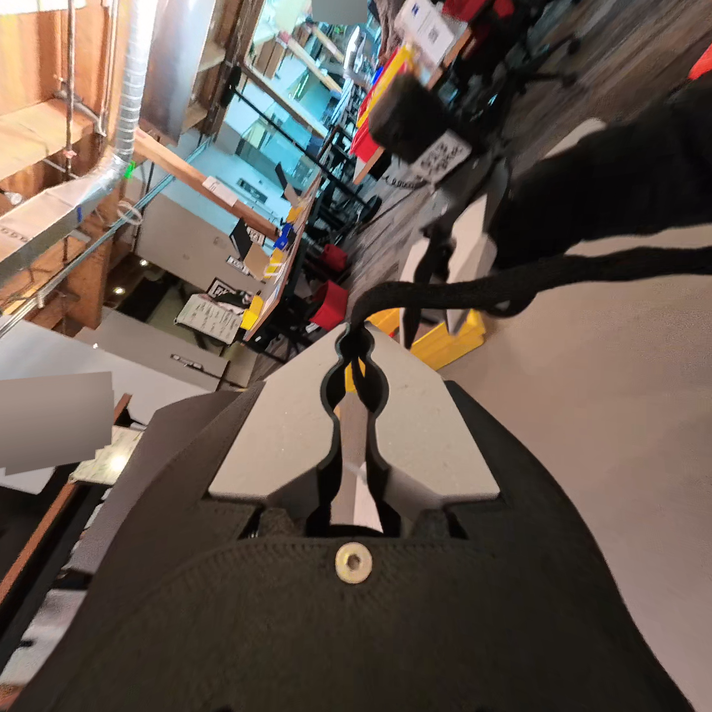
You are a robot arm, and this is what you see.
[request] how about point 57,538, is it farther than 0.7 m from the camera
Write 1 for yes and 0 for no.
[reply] 1
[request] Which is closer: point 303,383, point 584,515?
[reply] Point 303,383.
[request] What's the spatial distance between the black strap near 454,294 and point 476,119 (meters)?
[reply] 2.931 m.
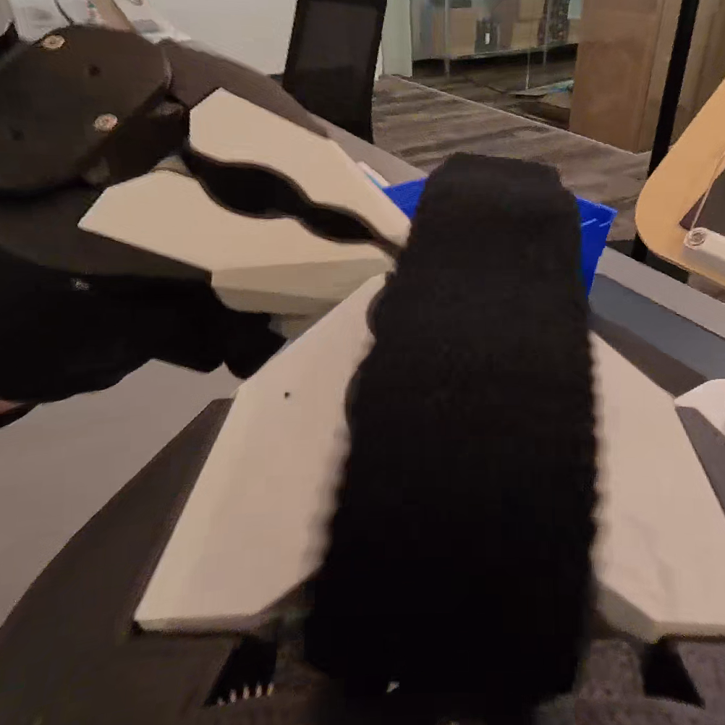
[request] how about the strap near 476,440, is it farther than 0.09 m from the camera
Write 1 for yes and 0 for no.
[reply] 0
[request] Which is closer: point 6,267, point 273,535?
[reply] Point 273,535.
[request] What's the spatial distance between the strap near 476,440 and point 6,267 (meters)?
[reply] 0.213 m.
